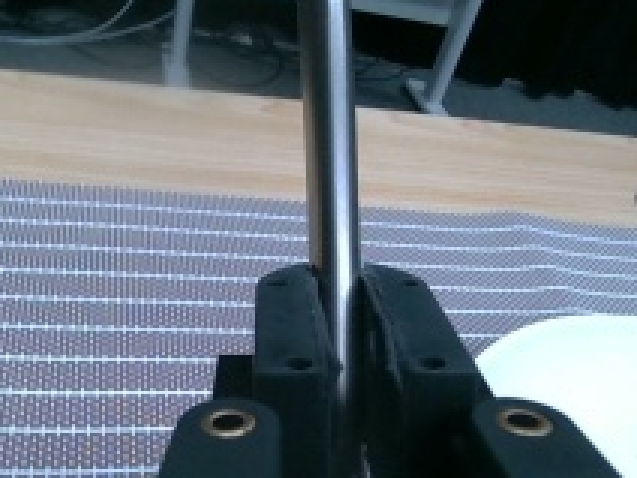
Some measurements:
Input: Need the farther of pixel [262, 79] and pixel [16, 299] from the camera.
Output: pixel [262, 79]
Input: Camera-to-pixel [40, 452] range? A rough figure will do.
Output: around 16 centimeters
Input: Would you say pixel [473, 100] lies more than 500 centimeters from where the camera is?
Output: no
Input: Pixel [271, 166] and pixel [4, 473]: which one is nearer to the camera?
Output: pixel [4, 473]
